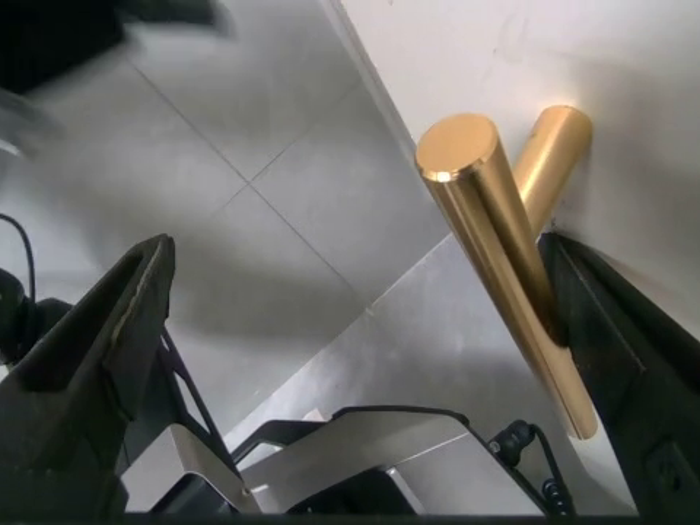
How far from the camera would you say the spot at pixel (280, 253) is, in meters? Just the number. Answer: 0.783
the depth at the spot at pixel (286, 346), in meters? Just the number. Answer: 0.926
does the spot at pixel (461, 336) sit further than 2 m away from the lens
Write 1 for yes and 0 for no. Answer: 0
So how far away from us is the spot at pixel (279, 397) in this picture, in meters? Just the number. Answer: 0.992
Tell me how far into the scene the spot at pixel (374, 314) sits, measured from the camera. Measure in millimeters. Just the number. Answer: 942
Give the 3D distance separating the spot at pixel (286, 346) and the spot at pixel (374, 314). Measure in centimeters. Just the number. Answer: 18.3
